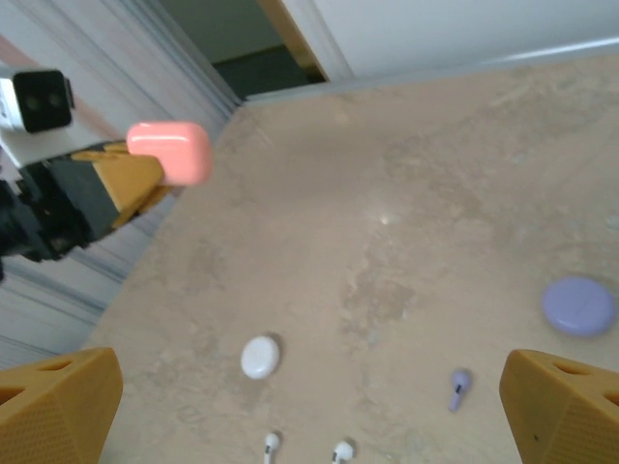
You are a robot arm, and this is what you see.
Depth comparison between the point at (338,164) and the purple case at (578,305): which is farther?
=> the point at (338,164)
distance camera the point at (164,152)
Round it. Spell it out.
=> twenty-six centimetres
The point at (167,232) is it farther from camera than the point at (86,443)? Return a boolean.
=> true
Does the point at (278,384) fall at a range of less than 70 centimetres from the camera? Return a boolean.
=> true
